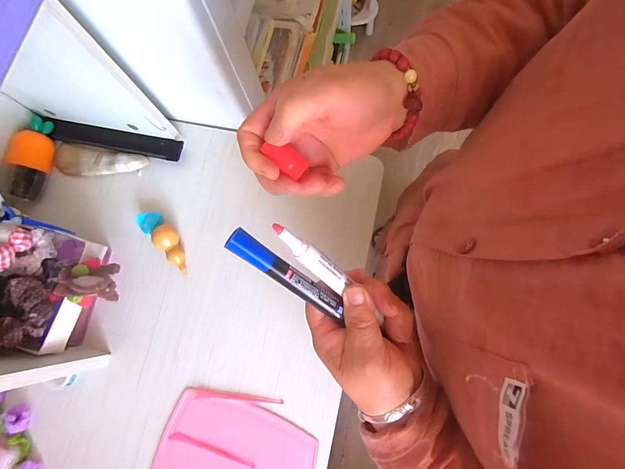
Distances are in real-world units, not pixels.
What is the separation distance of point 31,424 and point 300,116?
49.1cm

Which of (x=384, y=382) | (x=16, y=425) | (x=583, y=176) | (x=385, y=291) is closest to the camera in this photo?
(x=583, y=176)

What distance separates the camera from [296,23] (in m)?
0.656

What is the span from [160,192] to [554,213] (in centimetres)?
43.9

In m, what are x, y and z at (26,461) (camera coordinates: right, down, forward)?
(-0.331, 0.262, 0.388)

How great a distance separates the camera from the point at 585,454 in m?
0.151

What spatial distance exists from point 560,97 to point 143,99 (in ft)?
1.287

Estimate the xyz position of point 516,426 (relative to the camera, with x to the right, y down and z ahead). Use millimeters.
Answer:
(99, 93, 163)

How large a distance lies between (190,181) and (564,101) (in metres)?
0.416

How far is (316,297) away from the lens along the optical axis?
0.753ft

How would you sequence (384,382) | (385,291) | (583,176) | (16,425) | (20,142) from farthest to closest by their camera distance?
1. (20,142)
2. (16,425)
3. (385,291)
4. (384,382)
5. (583,176)

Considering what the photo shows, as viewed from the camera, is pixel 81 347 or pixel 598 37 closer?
pixel 598 37

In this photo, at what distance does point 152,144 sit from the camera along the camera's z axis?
0.467 m

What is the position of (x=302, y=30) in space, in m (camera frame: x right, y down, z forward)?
(-0.020, -0.398, 0.653)

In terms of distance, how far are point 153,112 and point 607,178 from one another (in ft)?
1.414

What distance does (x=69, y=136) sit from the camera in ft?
1.585

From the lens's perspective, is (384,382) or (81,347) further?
(81,347)

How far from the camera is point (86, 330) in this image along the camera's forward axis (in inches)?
16.63

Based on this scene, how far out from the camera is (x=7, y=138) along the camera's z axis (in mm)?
446

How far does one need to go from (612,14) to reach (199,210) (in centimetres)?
42.1

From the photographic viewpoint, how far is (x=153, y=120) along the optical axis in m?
0.421

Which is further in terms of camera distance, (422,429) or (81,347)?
(81,347)

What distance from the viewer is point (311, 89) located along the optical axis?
19.3cm
